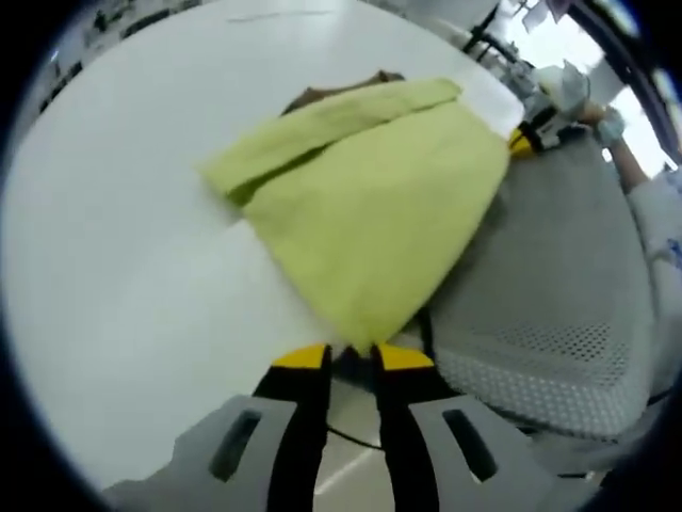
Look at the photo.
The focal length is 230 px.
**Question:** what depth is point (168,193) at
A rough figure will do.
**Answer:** The range from the camera to point (168,193) is 12 centimeters.

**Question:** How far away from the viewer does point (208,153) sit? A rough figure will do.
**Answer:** The camera sees point (208,153) at a depth of 14 centimeters.

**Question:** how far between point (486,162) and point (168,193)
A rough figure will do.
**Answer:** A straight line from point (486,162) to point (168,193) would be 32 centimeters long.

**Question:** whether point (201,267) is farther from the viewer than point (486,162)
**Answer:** No.

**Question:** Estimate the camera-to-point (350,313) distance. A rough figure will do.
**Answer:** Point (350,313) appears at a camera distance of 13 centimeters.

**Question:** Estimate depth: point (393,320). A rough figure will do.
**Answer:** In camera coordinates, point (393,320) has a depth of 14 centimeters.

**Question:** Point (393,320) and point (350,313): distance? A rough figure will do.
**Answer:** Point (393,320) and point (350,313) sit about 3 centimeters from each other.

